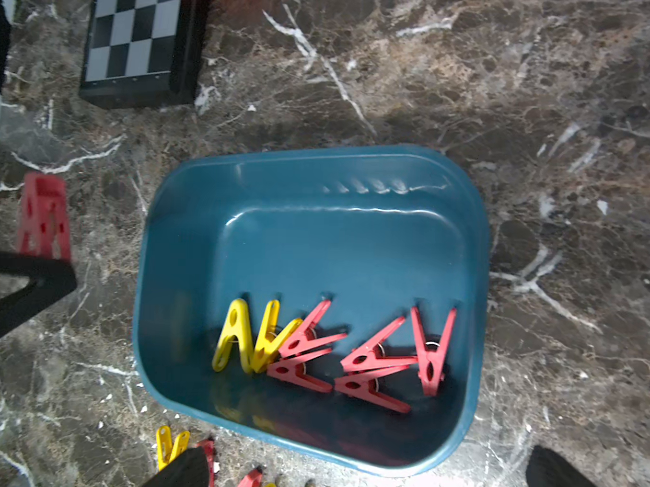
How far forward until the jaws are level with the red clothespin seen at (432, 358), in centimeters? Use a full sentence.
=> Depth-wise, along the approach, the red clothespin seen at (432, 358) lies in front of the fingers by 10.6 cm.
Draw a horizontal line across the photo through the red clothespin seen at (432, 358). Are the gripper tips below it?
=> Yes.
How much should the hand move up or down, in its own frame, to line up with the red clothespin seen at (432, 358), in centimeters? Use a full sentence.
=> In the end effector's frame, the vertical correction needed to align with the red clothespin seen at (432, 358) is 5.2 cm down.
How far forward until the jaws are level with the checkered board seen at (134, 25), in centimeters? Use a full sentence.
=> Depth-wise, along the approach, the checkered board seen at (134, 25) lies in front of the fingers by 32.7 cm.
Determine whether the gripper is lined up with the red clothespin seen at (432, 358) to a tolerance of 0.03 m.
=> No
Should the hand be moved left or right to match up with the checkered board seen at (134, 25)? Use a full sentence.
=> To line up with the checkered board seen at (134, 25), the gripper must shift left.
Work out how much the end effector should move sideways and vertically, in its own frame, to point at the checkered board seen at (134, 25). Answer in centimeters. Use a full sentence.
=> The alignment correction needed for the checkered board seen at (134, 25) in the gripper's own frame is 23.2 cm left and 15.5 cm up.
